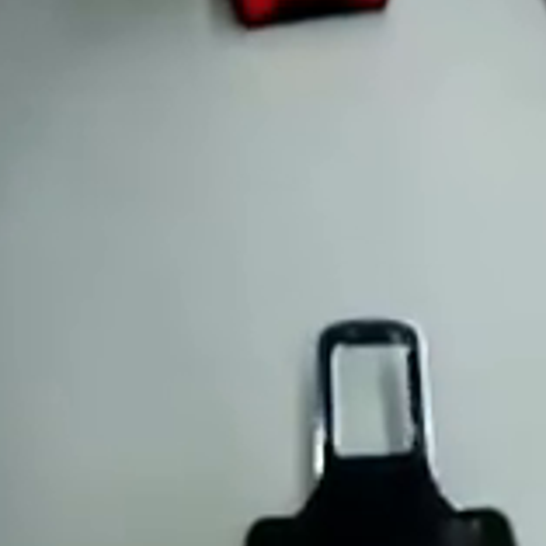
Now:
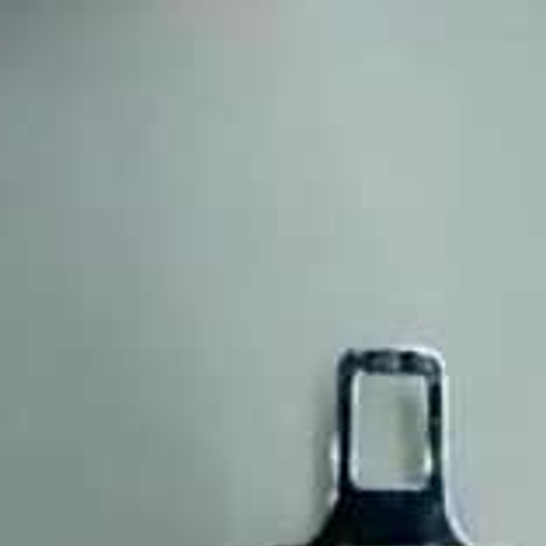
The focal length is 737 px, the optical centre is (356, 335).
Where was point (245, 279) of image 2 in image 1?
out of view
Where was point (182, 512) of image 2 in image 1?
out of view
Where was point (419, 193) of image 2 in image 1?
out of view
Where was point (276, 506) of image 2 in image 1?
out of view
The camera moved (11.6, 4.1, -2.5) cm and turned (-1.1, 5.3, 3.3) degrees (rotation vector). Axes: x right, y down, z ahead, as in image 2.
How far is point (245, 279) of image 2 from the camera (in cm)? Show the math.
In image 1: out of view, so can't triangulate
Estimated depth ≈ 17.2 cm
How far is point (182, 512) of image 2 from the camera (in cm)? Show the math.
In image 1: out of view, so can't triangulate
Estimated depth ≈ 14.5 cm
